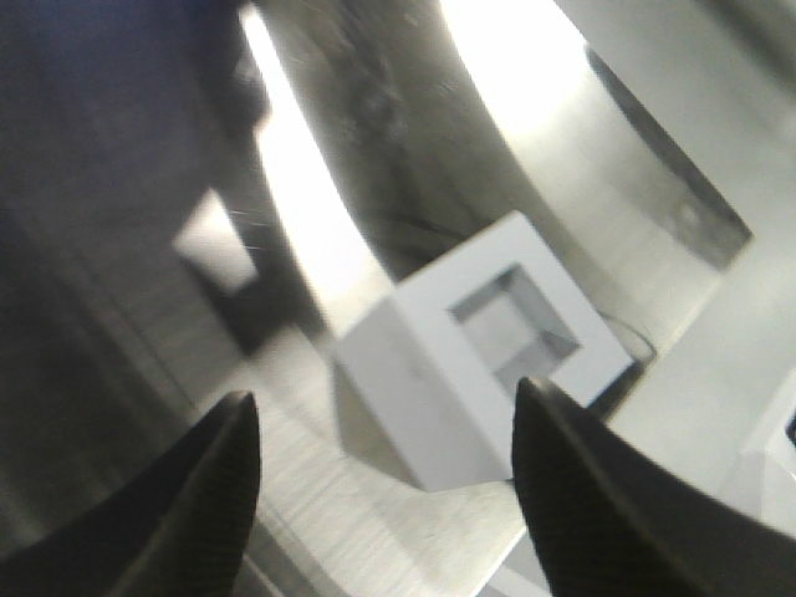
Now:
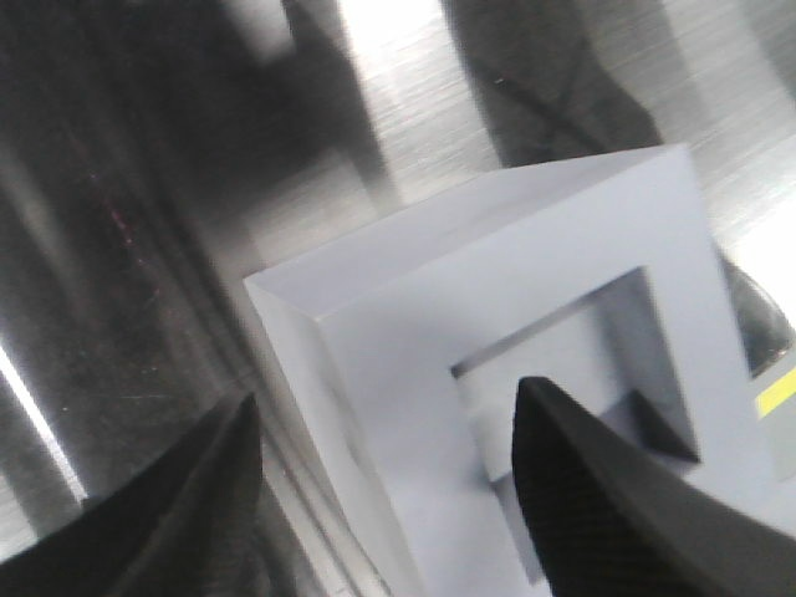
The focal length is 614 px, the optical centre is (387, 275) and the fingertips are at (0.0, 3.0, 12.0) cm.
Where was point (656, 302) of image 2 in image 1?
[533, 279]
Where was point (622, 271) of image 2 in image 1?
[510, 265]
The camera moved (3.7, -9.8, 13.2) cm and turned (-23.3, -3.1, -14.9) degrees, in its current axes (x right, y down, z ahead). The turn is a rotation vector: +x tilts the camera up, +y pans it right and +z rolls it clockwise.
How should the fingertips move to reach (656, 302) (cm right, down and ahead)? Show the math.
In image 1: (533, 279)
Lens distortion: small
With the camera's turn undone = (533, 279) rotated by (23.3, 3.1, 14.9) degrees = (608, 64)
Shift in y = 64 - 302 = -238 px
Pixels from centre = 64 - 275 = -211 px
Depth = (focal length × move down - pixels from centre × move ahead) / shift = (614 × (-9.8) - (-211) × 13.2) / (-238) = (-6017.2 - (-2785.2)) / (-238) = -3232 / (-238) = 13.6 cm
Right of the camera = (x - centre x) × depth / focal length = (656 - 387) × 13.6 / 614 = 6.0 cm
Down from the camera = (y - centre y) × depth / focal length = (302 - 275) × 13.6 / 614 = 0.6 cm
From the fingertips = (right, down, depth) - fingertips = (6.0, 0.6, 13.6) - (0.0, 3.0, 12.0) = (6.0, -2.4, 1.6) cm
Would the fingertips close on that exact spot? no
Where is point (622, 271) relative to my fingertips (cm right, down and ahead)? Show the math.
In image 1: (510, 265)
Lens distortion: small
With the camera's turn undone = (510, 265) rotated by (23.3, 3.1, 14.9) degrees = (590, 42)
Shift in y = 42 - 271 = -229 px
Pixels from centre = 42 - 275 = -233 px
Depth = (focal length × move down - pixels from centre × move ahead) / shift = (614 × (-9.8) - (-233) × 13.2) / (-229) = (-6017.2 - (-3075.6)) / (-229) = -2941.6 / (-229) = 12.8 cm
Right of the camera = (x - centre x) × depth / focal length = (622 - 387) × 12.8 / 614 = 4.9 cm
Down from the camera = (y - centre y) × depth / focal length = (271 - 275) × 12.8 / 614 = -0.1 cm
From the fingertips = (right, down, depth) - fingertips = (4.9, -0.1, 12.8) - (0.0, 3.0, 12.0) = (4.9, -3.1, 0.8) cm
Would the fingertips close on that exact spot? no
